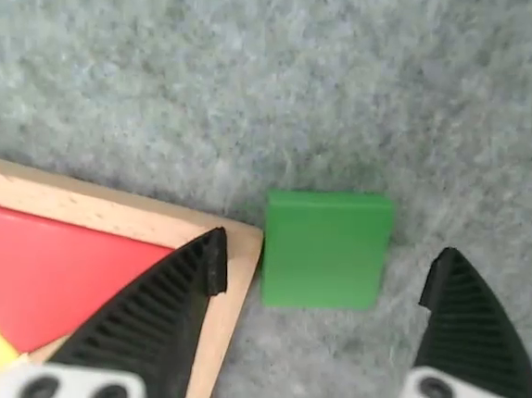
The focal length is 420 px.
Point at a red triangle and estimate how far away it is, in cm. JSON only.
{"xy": [36, 273], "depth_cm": 12.3}
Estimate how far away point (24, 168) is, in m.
0.118
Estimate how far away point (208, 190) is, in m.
0.121
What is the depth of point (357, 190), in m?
0.121
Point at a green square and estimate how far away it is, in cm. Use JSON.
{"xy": [326, 238], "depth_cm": 12.1}
